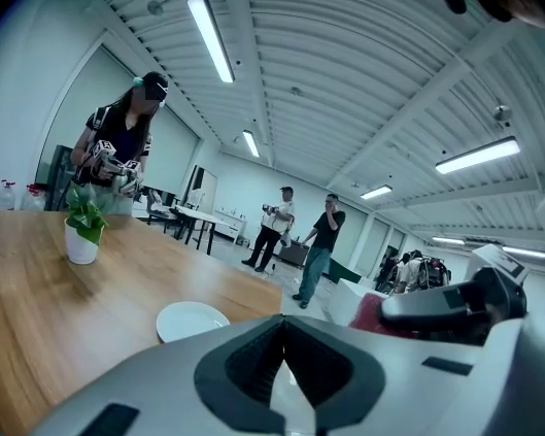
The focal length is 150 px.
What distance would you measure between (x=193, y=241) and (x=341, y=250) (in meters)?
4.28

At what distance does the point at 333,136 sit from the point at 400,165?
1380mm

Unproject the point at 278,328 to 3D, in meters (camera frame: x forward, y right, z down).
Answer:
(0.087, 0.003, 0.072)

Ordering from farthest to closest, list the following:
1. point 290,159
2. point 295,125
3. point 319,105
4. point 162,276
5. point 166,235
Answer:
point 290,159 → point 295,125 → point 319,105 → point 166,235 → point 162,276

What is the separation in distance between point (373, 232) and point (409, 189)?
2.08m

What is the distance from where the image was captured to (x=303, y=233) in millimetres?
4669

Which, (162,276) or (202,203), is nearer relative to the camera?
(162,276)

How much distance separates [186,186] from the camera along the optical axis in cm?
413.9

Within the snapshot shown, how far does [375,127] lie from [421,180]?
161.2 cm

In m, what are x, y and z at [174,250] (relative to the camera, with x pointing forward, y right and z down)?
(0.602, -0.422, 0.132)

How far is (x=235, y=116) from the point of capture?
3.17m

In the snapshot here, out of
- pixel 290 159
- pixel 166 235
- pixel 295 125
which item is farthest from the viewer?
pixel 290 159

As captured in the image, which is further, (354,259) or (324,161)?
(354,259)

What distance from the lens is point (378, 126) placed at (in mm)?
1873

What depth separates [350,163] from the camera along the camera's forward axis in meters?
2.94

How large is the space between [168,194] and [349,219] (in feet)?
17.81

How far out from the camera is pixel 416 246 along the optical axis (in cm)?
417.7

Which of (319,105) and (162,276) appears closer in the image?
(162,276)

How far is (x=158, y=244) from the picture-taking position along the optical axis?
0.59 meters

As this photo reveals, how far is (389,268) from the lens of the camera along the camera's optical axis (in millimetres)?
4203

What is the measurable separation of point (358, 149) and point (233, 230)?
388.6 cm

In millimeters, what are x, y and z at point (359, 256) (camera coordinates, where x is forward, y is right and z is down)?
(4478, 2793, 1189)

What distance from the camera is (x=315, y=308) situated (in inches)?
85.63
